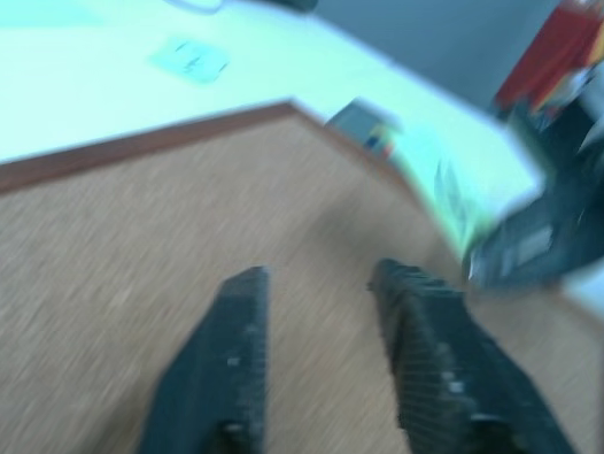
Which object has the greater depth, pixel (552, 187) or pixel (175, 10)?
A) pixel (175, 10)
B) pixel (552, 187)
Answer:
A
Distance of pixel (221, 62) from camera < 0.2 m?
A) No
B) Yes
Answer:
A
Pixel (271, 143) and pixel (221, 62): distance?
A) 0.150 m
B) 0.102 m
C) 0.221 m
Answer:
A
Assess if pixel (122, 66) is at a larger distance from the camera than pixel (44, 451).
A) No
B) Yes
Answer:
B
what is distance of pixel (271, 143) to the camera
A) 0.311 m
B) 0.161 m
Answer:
A
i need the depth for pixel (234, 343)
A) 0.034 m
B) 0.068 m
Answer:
B
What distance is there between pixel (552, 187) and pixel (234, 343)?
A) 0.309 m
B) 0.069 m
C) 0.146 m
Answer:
C
